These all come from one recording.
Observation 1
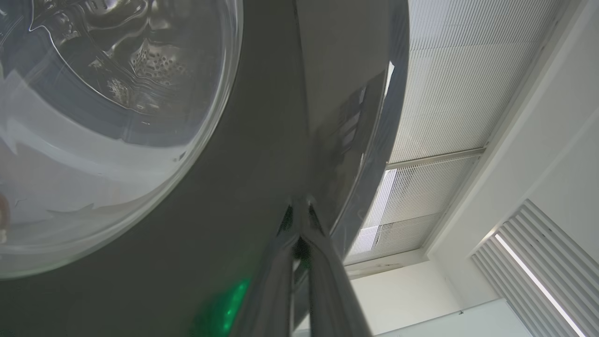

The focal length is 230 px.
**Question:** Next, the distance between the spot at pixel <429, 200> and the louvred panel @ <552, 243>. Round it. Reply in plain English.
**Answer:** I'd say 95 centimetres.

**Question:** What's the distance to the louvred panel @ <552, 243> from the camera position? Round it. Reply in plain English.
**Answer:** About 161 centimetres from the camera.

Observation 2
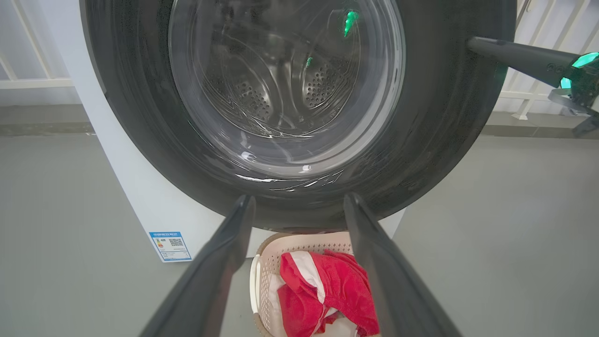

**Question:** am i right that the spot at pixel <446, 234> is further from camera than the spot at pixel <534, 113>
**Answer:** no

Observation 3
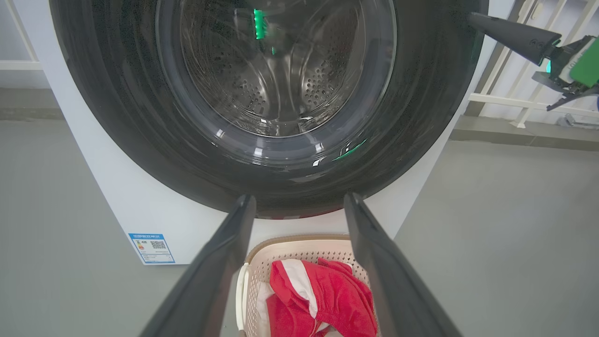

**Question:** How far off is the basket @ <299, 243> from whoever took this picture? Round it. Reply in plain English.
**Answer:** The depth is 48 centimetres.

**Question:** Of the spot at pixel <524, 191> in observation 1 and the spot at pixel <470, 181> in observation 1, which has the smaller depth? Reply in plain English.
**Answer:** The spot at pixel <524, 191> in observation 1 is the nearer one.

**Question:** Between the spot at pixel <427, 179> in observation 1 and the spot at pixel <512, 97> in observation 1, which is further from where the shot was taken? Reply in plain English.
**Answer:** My answer is the spot at pixel <427, 179> in observation 1.

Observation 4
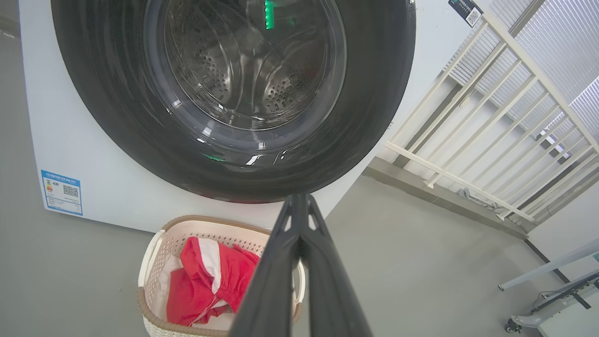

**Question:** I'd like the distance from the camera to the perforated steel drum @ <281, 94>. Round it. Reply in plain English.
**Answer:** That's 42 centimetres.

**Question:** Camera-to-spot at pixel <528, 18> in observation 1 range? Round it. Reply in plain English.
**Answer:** That's 132 centimetres.

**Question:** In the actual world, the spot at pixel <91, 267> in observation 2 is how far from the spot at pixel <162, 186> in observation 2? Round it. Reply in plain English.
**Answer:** The distance is about 31 centimetres.

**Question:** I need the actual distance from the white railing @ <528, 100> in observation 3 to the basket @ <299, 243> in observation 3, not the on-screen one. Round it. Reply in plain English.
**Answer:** approx 170 centimetres

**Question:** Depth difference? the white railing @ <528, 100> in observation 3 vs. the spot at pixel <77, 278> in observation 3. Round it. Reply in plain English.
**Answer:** About 83 centimetres.

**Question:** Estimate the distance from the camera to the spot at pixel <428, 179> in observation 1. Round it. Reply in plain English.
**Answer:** It's roughly 213 centimetres from the lens.

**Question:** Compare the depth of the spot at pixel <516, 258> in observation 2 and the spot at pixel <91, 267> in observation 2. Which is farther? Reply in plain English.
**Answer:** I'd go with the spot at pixel <516, 258> in observation 2.

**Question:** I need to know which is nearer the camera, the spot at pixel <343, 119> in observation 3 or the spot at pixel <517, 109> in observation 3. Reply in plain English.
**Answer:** The spot at pixel <343, 119> in observation 3 sits closer.

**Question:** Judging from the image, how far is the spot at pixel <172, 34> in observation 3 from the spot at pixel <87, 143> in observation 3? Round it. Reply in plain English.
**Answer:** About 22 centimetres apart.

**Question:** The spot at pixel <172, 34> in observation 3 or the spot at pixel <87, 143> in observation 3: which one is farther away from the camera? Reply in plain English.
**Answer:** The farther one is the spot at pixel <87, 143> in observation 3.

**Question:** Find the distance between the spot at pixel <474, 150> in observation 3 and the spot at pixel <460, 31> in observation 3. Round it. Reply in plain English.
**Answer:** About 139 centimetres, straight-line.

